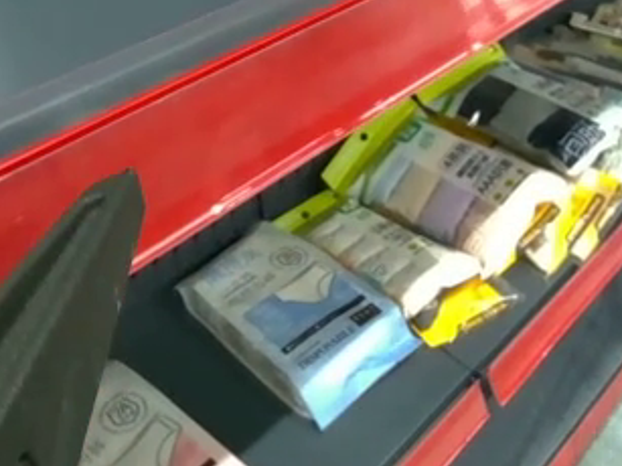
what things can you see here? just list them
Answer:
packaged goods, dark shelves with red edges, part of a gripper
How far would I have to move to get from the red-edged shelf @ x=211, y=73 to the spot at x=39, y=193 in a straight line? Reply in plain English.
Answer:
roughly 2.2 inches
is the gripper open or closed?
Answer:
can't tell, only one finger is clearly visible
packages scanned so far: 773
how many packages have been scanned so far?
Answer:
773 packages
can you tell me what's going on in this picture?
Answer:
a dark gripper finger is near a store-style shelf with red edges, where several soft packages are laid out in a row.
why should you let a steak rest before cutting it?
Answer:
resting helps the meat hold on to its juices so it stays moist when you slice it.
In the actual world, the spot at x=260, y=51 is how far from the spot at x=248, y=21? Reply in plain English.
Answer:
I get 0.4 inches.
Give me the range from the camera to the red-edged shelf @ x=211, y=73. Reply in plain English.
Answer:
7.4 inches.
